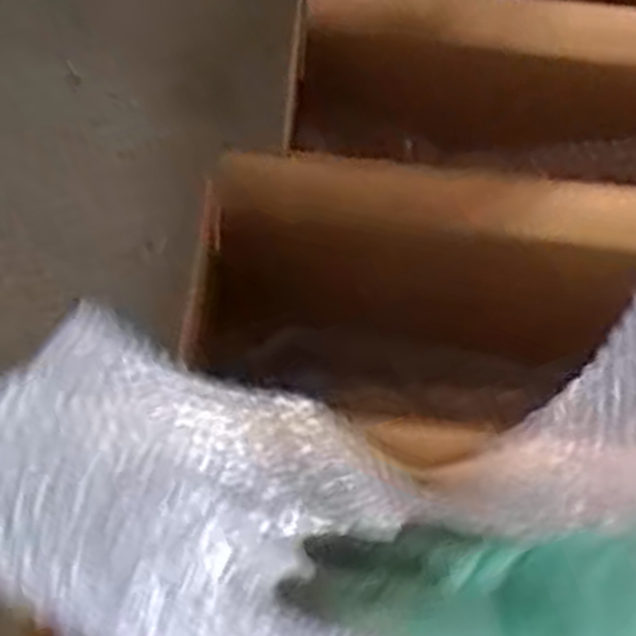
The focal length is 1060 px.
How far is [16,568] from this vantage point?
1.137ft

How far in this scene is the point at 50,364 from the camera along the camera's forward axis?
18.21 inches

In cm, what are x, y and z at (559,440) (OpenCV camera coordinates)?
(11.7, 5.9, 51.1)

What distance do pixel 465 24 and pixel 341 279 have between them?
0.698ft

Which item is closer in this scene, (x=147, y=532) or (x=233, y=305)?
(x=147, y=532)

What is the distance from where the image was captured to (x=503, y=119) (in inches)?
32.62

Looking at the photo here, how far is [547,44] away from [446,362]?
0.25m

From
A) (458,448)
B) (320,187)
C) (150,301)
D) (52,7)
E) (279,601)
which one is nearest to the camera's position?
(279,601)

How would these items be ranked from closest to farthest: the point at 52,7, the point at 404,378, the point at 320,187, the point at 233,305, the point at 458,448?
the point at 458,448, the point at 320,187, the point at 233,305, the point at 404,378, the point at 52,7

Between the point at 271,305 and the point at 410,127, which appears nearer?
the point at 271,305

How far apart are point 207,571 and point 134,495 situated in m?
0.05

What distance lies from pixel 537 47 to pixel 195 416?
16.96 inches

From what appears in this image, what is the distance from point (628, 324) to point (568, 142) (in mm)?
364

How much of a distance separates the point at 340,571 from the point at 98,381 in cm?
14.5

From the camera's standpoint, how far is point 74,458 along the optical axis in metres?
0.42

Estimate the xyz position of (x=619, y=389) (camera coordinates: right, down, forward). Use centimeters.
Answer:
(14.0, 3.3, 49.1)

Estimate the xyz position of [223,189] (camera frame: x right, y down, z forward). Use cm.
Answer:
(-5.6, -7.7, 63.2)

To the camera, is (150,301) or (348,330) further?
(150,301)

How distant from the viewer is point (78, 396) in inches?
18.05

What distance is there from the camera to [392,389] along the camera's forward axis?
2.588 ft

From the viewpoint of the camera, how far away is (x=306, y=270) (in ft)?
2.27

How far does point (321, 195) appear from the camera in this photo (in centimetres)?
64.4

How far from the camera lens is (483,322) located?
730mm
